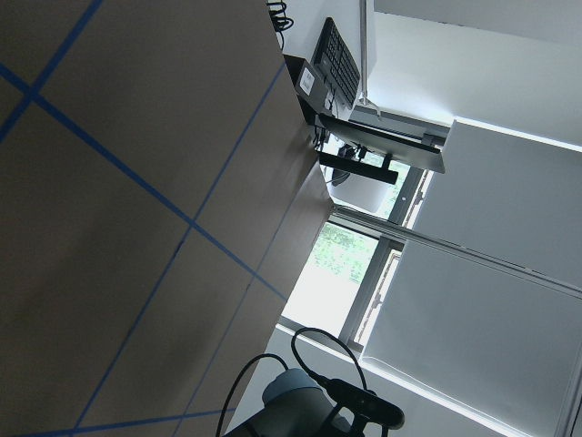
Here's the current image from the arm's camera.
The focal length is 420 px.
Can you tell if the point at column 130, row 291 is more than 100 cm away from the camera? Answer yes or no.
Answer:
no
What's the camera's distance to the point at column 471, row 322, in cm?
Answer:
about 235.8 cm
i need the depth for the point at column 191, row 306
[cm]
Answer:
about 79.9 cm
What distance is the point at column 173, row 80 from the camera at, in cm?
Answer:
about 57.6 cm
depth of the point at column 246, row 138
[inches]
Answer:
about 31.0 in
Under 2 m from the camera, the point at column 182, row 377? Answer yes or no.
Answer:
yes
